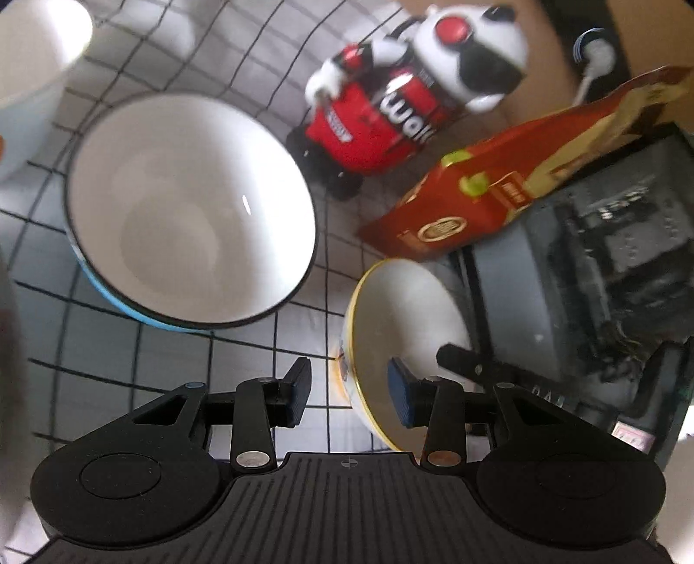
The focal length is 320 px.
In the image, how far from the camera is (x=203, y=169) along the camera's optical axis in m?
0.171

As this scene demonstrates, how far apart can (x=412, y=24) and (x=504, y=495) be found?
26.6cm

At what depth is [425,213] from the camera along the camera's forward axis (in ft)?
0.919

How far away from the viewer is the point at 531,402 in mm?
77

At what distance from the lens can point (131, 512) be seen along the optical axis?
0.120 ft

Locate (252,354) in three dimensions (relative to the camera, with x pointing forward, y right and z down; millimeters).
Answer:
(205, -63, 46)

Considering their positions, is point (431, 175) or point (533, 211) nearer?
point (431, 175)

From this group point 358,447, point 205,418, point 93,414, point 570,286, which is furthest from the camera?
point 570,286

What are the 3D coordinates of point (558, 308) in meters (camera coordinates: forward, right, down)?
(0.327, 0.254, 0.028)

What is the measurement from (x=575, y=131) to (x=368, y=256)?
0.746ft

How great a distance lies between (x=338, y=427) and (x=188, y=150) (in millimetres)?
218

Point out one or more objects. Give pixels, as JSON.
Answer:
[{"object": "white cup", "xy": [31, 74]}]

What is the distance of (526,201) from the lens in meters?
0.245

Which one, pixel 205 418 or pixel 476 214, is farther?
pixel 476 214

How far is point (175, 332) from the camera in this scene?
17.3 cm

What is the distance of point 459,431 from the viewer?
2.71 inches

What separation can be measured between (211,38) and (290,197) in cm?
18.5

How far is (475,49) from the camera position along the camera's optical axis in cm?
16.3
